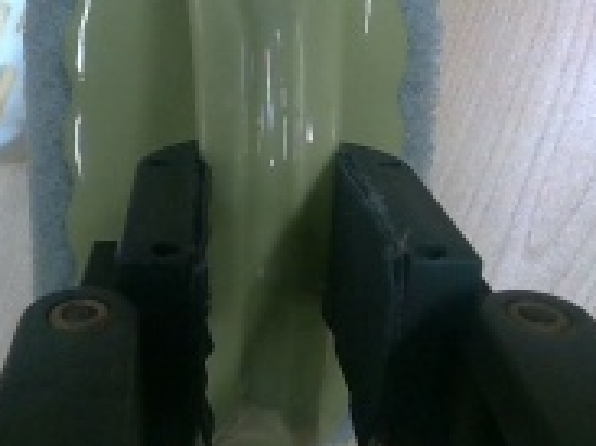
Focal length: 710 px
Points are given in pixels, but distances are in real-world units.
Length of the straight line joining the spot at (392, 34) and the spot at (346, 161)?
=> 0.029 m
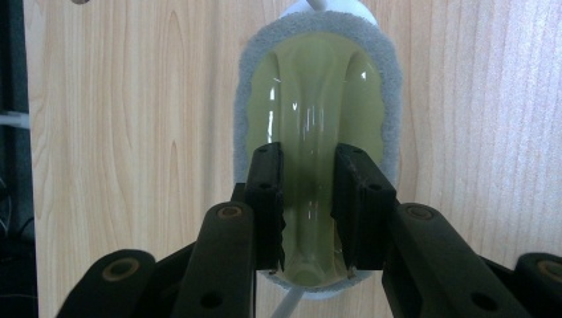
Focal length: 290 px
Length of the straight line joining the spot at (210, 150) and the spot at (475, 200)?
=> 0.169 m
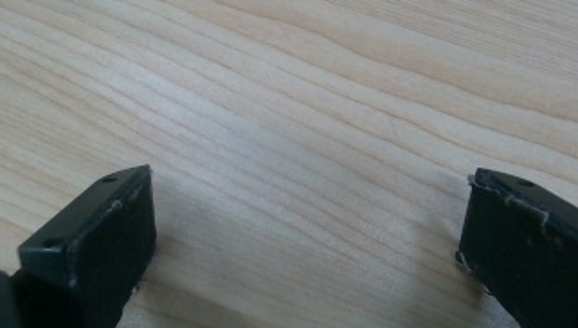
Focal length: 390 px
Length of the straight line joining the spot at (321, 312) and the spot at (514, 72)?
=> 0.102 m
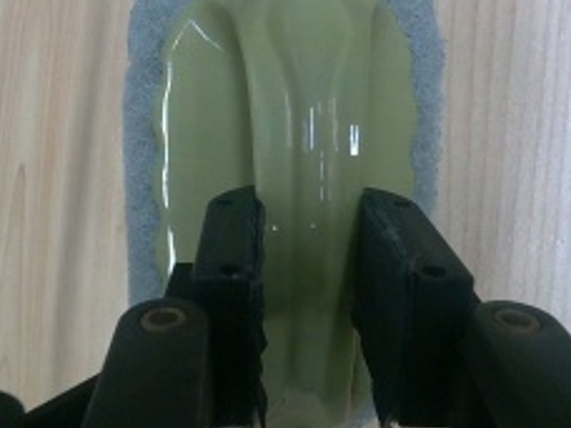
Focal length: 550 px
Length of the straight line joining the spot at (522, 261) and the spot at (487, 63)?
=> 0.071 m
